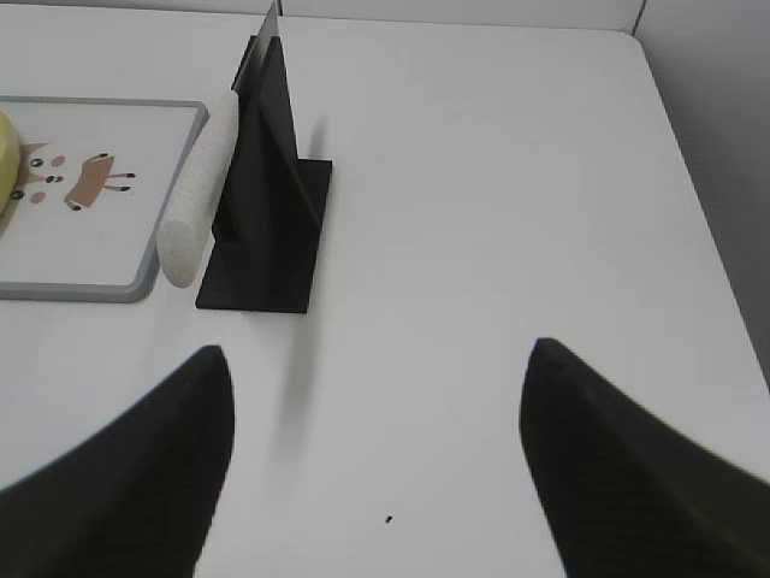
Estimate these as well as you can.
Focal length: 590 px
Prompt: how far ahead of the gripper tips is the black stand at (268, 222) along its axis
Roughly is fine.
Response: About 29 cm.

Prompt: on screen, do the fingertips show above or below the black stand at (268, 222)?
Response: Below.

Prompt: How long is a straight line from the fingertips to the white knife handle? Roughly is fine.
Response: About 18 cm.

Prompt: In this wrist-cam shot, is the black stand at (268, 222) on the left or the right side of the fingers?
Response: Left.

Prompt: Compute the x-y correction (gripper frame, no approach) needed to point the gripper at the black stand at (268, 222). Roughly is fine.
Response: Left 7 cm / down 7 cm.

